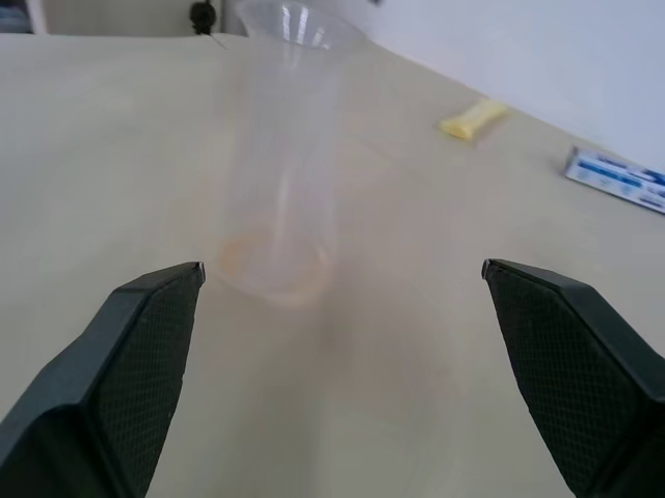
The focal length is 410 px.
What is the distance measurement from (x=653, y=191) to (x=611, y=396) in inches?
23.24

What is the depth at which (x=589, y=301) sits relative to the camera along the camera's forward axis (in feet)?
0.232

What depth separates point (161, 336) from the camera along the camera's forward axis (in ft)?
0.247

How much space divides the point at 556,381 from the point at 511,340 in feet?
0.058

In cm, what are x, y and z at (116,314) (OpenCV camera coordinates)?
(-3.5, 1.1, 6.8)

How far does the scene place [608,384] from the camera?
61 mm

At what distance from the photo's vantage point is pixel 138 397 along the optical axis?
66mm

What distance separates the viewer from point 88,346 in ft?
0.205

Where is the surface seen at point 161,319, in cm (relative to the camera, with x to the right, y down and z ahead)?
(-3.0, 1.3, 7.6)

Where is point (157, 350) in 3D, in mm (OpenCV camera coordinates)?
(-30, 18, 73)

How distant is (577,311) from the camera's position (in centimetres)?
6.9

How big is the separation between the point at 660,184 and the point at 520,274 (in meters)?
0.572

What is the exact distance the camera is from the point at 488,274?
0.101 metres

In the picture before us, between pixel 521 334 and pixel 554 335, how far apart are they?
12 millimetres

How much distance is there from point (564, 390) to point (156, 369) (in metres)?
0.071

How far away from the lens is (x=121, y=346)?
0.205 feet

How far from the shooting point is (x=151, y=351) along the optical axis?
7.1 cm
